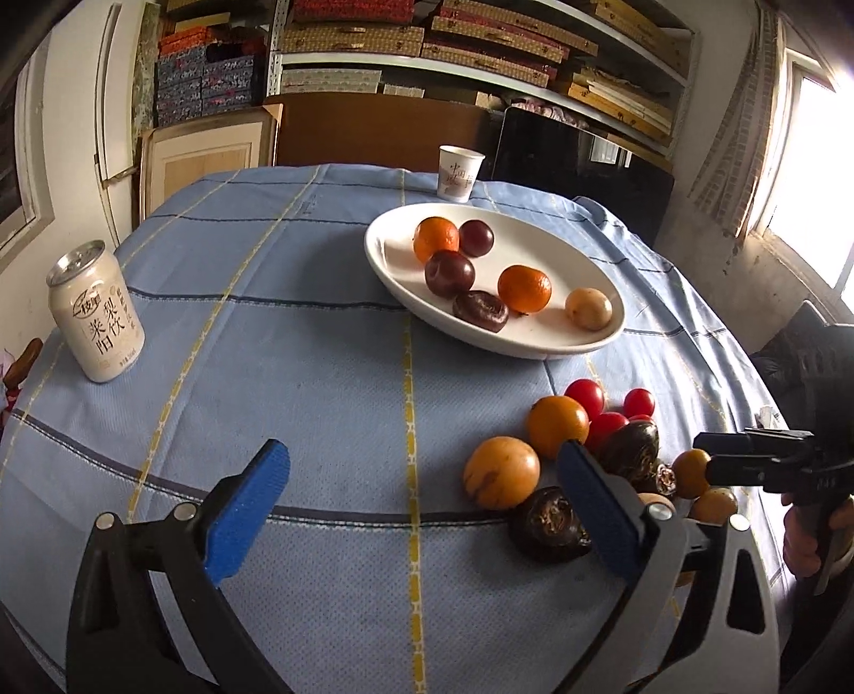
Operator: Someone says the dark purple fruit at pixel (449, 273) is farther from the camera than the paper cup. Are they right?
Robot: no
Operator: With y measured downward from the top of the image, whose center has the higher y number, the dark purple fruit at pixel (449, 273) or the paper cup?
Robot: the dark purple fruit
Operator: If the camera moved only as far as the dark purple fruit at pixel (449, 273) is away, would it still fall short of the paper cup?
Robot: yes
